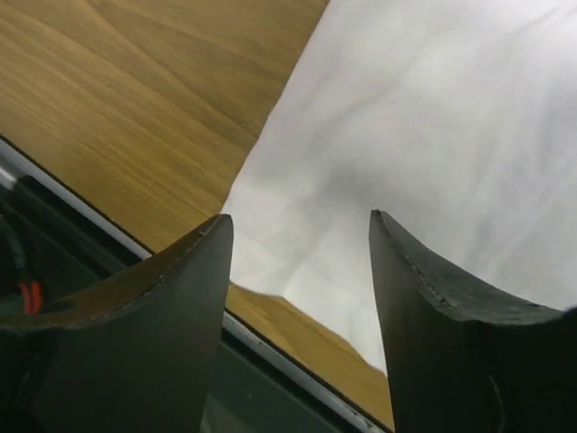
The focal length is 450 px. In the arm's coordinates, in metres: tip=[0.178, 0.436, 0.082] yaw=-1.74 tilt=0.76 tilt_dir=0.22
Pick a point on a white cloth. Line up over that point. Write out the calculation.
White cloth: at (479, 91)
Going straight down, the gripper lands at: (346, 186)
Offset right in the image ≈ 0.054 m
Offset up in the image ≈ 0.042 m
Image right, in the arm's axes = (cos(yaw), sin(yaw)) = (cos(-1.74), sin(-1.74)) = (-0.168, -0.986)
Image up, in the arm's axes = (-sin(yaw), cos(yaw)) = (0.986, -0.168)
Move = offset right × image right + offset up × image up = 0.054 × (-0.168, -0.986) + 0.042 × (0.986, -0.168) = (0.032, -0.060) m
Target = tip + move = (0.178, 0.436) + (0.032, -0.060) = (0.210, 0.376) m
Distance to move = √(0.032² + (-0.060)²) = 0.068 m
Already lined up (within 0.02 m)? 0.068 ≥ 0.02, so no
